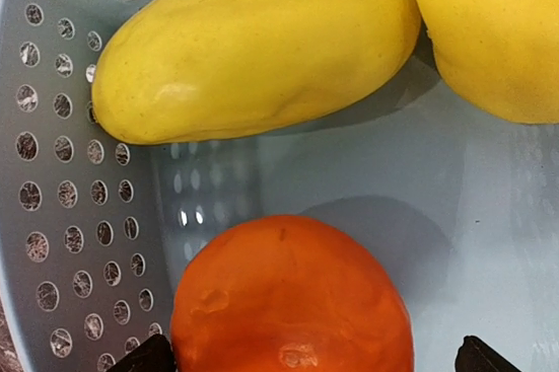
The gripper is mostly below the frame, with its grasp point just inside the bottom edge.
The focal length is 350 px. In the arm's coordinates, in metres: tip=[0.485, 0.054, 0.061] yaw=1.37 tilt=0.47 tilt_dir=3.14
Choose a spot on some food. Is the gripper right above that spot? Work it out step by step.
Food: at (290, 329)
Where the gripper would land: (315, 360)
Gap right in the image ≈ -0.004 m
Gap up in the image ≈ 0.015 m
Image right, in the arm's axes = (cos(yaw), sin(yaw)) = (cos(1.37), sin(1.37)) = (0.199, 0.980)
Image up, in the arm's axes = (-sin(yaw), cos(yaw)) = (-0.980, 0.199)
Move = gap right · image right + gap up · image up = -0.004 · (0.199, 0.980) + 0.015 · (-0.980, 0.199) = (-0.015, -0.001) m
New position = tip + move = (0.485, 0.054) + (-0.015, -0.001) = (0.470, 0.053) m
Distance to move = √((-0.015)² + (-0.001)²) = 0.015 m
Lined up (within 0.02 m)? 0.015 < 0.02, so yes
